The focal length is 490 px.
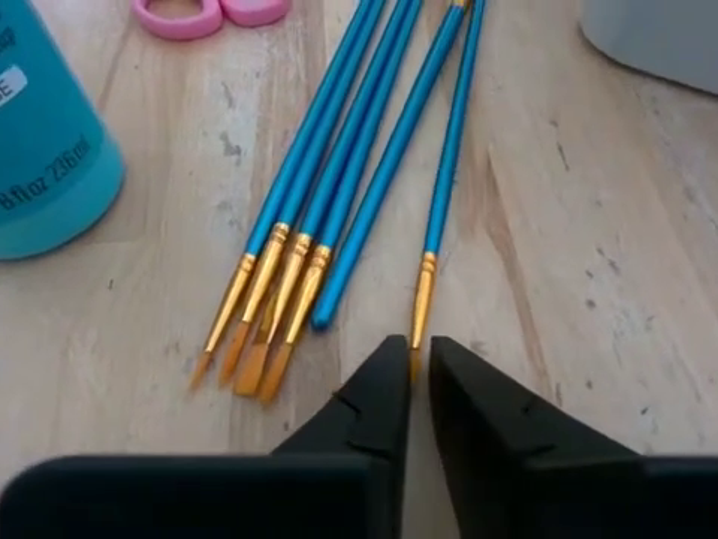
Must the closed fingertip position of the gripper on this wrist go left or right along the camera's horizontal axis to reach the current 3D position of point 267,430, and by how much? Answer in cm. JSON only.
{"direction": "left", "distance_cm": 3.2}

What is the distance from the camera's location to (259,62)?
0.156 metres

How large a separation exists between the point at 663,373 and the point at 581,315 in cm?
2.1

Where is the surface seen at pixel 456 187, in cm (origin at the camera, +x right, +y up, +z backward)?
(2.7, 2.2, -13.2)

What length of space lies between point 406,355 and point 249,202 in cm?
6.1

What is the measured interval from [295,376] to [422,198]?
58 millimetres

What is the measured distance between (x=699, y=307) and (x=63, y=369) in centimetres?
14.7

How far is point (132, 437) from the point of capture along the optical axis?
99mm

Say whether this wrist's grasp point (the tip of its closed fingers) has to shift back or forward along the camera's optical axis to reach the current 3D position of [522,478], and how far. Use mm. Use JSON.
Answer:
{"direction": "back", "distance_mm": 53}

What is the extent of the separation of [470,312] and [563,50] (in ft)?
0.343

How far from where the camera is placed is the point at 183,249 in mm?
121

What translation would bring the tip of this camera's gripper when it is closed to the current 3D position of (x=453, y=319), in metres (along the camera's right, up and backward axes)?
(0.009, 0.008, -0.004)

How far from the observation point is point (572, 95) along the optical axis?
150 mm

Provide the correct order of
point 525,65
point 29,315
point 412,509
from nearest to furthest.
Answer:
point 412,509
point 29,315
point 525,65

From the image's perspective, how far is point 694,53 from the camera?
0.142 meters

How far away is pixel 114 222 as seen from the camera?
0.126 meters

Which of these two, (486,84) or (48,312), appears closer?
(48,312)

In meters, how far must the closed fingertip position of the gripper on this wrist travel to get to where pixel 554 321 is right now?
0.034

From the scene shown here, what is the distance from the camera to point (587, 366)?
10.7cm

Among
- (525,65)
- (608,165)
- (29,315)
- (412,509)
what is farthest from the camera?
(525,65)

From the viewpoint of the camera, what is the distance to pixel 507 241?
0.404 ft

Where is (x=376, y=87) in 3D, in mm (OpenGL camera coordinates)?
(5, 55, -147)

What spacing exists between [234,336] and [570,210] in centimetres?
9.2

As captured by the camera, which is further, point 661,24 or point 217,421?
point 661,24

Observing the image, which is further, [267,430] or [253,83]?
[253,83]

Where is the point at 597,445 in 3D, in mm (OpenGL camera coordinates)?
(30, -22, -59)

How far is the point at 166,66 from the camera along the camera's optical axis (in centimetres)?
15.5
